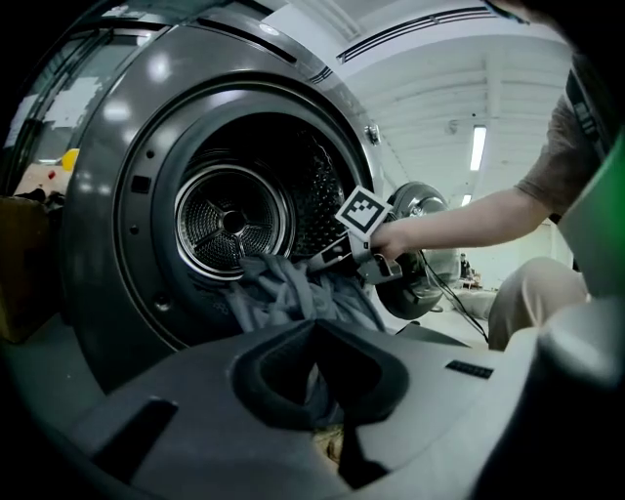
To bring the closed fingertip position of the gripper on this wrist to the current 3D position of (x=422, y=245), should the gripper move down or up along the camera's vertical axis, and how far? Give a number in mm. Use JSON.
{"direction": "up", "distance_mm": 59}

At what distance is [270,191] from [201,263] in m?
0.429

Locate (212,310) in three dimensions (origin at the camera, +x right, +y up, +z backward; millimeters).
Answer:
(-118, -72, -145)

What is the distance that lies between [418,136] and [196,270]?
3439 millimetres

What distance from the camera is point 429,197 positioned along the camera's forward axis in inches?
14.88

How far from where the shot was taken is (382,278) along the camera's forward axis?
9.42 inches

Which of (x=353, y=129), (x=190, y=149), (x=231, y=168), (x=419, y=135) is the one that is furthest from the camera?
(x=419, y=135)

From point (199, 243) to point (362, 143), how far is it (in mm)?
627

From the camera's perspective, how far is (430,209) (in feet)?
1.235

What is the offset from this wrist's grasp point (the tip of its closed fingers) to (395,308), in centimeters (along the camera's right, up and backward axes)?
(25.8, -13.8, -31.1)

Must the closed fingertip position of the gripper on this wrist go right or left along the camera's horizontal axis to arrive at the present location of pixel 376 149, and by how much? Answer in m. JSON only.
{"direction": "right", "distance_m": 0.177}

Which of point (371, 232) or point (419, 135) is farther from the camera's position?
point (419, 135)

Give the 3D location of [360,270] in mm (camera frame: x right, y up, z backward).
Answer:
(82, -37, -247)

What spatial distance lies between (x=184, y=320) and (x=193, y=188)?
0.539 metres

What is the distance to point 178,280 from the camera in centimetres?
11.5

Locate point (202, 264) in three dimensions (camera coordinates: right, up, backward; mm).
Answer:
(-432, -60, -496)

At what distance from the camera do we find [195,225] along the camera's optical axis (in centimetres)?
46.7

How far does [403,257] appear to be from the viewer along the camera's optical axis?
0.372 meters

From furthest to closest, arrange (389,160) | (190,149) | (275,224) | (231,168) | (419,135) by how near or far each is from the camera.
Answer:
(389,160)
(419,135)
(275,224)
(231,168)
(190,149)

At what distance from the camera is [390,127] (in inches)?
76.79

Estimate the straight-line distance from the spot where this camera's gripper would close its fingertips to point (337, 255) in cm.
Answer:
16.1

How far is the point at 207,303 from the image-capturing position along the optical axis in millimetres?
142

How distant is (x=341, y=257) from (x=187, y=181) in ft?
1.902

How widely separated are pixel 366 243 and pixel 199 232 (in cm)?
57.9

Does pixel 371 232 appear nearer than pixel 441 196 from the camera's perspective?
Yes

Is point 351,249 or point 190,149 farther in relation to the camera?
point 351,249

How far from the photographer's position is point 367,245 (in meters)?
0.223
